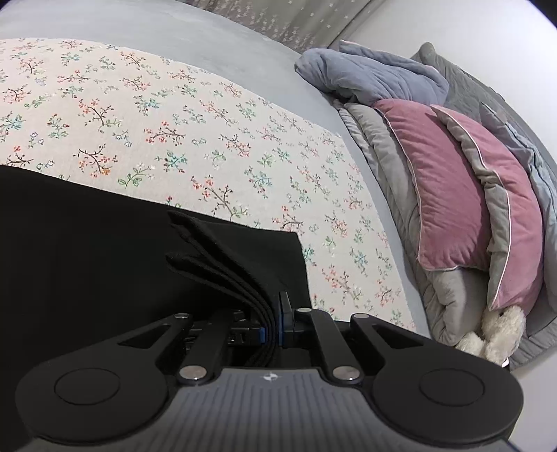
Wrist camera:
Q1. What depth does the camera see the floral sheet near column 173, row 132 at? Answer in centimetres.
A1. Looks like 29.1 cm.

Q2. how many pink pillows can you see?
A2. there are two pink pillows.

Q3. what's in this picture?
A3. a black gripper is holding some dark fabric over a bed with a white floral cover, with pillows and folded bedding off to the right.

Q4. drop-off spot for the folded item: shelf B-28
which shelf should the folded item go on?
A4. it should go on shelf B-28.

Q5. Give me the range from the camera to the black pants near column 223, row 257. Answer in centimetres.
A5. Roughly 12.2 cm.

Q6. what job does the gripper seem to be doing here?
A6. it looks like it's handling or folding a dark piece of clothing on a bed.

